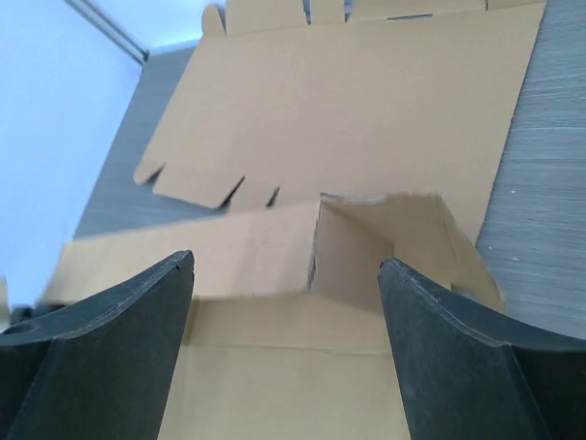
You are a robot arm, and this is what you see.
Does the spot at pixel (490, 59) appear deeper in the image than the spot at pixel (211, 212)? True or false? false
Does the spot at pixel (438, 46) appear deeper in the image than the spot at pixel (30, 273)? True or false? false
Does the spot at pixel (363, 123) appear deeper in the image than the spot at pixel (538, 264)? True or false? true
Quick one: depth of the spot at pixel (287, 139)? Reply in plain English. I'd say 50.3 centimeters.
